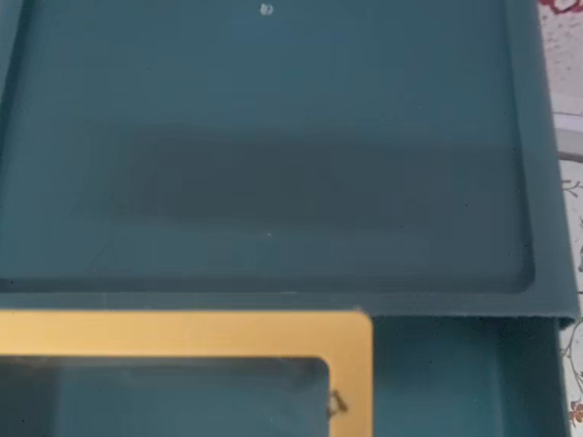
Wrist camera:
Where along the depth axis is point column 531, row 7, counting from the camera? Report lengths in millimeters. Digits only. 186
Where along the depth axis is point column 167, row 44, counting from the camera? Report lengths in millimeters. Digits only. 205
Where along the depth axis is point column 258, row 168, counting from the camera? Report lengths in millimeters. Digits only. 181
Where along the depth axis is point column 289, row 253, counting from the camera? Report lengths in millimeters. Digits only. 167
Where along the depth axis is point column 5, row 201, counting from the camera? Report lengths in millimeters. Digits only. 184
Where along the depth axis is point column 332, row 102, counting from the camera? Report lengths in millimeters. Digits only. 189
